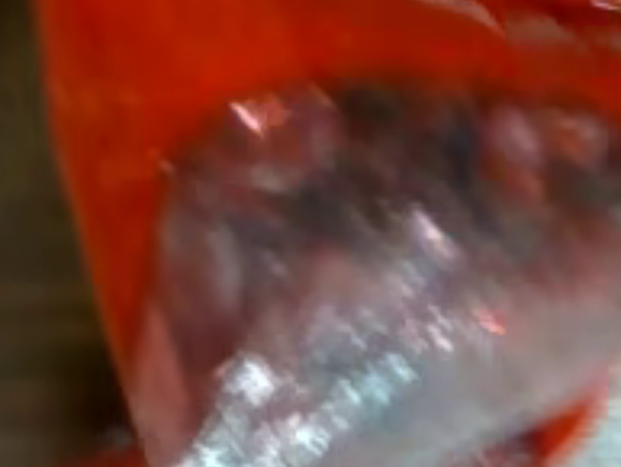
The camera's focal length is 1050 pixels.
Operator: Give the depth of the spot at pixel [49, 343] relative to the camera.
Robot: 17.0 cm
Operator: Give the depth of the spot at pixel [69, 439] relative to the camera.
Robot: 17.8 cm
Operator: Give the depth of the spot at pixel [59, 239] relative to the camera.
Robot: 16.3 cm
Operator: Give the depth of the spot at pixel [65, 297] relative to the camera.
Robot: 16.7 cm
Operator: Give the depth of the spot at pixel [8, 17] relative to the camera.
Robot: 14.9 cm
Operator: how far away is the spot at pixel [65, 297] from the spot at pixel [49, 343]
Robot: 0.9 cm
